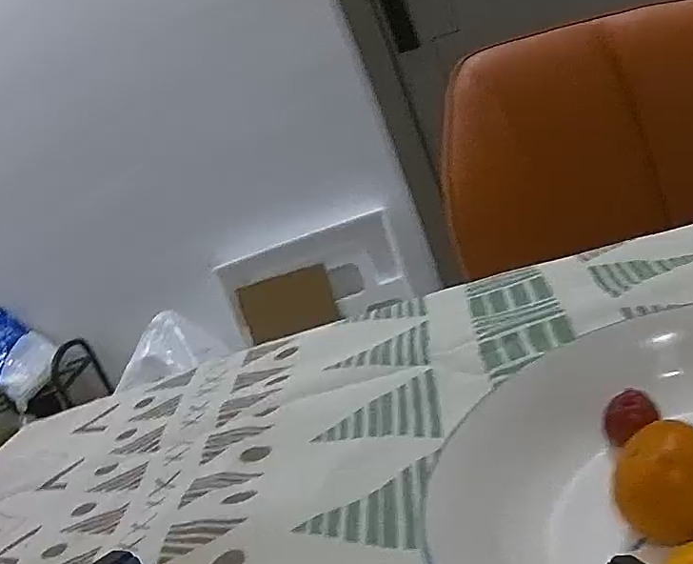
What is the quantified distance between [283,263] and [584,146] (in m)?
1.140

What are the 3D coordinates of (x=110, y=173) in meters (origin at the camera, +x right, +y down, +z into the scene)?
(-0.612, -0.295, 1.781)

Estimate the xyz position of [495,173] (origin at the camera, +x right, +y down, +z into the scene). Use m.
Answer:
(0.144, -0.108, 0.681)

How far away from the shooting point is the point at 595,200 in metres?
0.702

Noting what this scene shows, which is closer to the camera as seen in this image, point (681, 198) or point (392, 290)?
point (681, 198)

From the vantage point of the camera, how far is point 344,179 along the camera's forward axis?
1717 mm

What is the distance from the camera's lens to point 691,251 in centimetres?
42.9

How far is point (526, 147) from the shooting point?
695mm

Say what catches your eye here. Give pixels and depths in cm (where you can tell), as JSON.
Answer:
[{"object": "small red fruit", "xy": [631, 414]}, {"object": "white plate", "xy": [502, 445], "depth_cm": 26.8}]

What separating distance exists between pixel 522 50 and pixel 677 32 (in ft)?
0.584

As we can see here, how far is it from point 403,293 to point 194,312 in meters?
0.559

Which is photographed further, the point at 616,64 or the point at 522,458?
the point at 616,64

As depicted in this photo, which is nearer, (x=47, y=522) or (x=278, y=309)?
(x=47, y=522)

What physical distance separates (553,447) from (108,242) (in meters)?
1.741

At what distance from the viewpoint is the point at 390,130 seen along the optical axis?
5.453ft

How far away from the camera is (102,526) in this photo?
375 millimetres

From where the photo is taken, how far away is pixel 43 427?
1.978ft

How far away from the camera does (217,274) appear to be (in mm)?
1819
